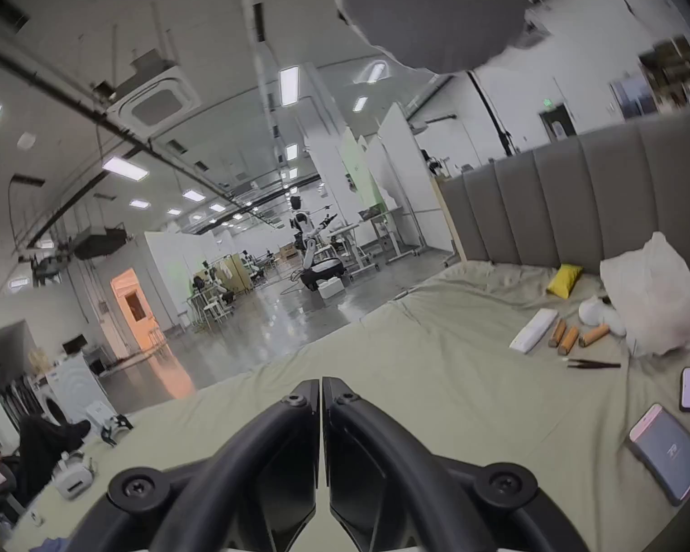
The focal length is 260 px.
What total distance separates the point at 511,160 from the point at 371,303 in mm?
2090

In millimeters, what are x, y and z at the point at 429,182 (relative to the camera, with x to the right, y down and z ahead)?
(892, -964, 2479)

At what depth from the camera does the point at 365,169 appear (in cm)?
368.2

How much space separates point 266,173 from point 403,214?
5211 millimetres

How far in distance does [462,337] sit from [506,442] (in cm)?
32.0

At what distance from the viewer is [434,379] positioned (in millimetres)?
496

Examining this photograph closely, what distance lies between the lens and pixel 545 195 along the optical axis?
532 millimetres

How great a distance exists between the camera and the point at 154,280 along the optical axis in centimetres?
563.8

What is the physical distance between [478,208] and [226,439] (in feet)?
3.474

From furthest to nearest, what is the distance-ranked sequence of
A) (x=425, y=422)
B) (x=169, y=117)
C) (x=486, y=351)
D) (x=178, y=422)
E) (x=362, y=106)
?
(x=362, y=106) > (x=169, y=117) > (x=178, y=422) > (x=486, y=351) > (x=425, y=422)

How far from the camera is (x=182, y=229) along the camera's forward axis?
6603 millimetres

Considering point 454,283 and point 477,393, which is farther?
point 454,283

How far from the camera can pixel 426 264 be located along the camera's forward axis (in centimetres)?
296.4

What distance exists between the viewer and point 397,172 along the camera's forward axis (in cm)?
320.4

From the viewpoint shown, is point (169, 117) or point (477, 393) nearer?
point (477, 393)

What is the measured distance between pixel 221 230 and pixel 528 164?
24.314 ft

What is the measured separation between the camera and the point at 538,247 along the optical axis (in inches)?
25.02

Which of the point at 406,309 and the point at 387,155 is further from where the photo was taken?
the point at 387,155

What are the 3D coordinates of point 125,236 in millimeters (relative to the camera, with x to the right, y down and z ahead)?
(-6124, -1074, 5393)

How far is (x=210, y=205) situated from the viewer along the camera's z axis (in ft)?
22.011

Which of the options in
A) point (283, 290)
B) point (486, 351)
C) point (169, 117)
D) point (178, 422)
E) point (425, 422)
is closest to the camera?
point (425, 422)

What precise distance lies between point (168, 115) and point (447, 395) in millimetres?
4114

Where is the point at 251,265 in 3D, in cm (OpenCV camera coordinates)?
(-258.3, -27.7, 682.2)
